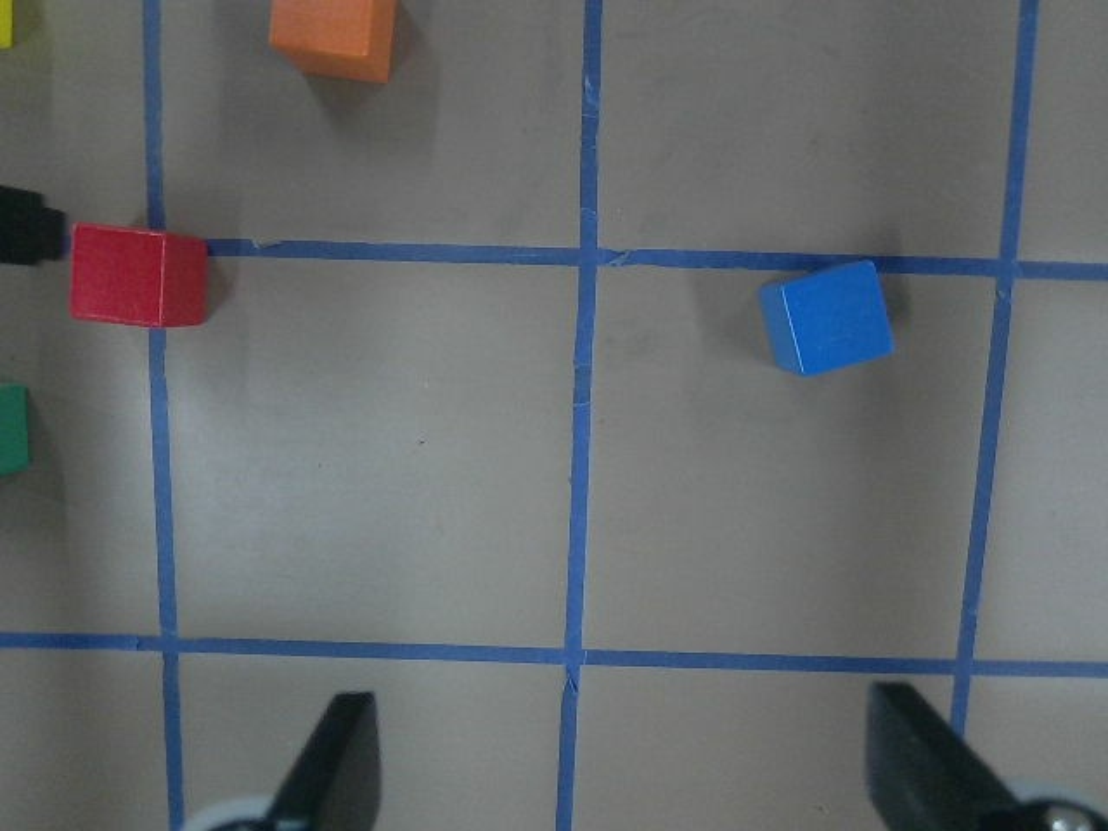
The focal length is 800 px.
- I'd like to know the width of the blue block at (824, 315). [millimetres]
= 61
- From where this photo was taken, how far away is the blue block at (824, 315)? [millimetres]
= 410
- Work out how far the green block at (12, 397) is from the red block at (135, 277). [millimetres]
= 123
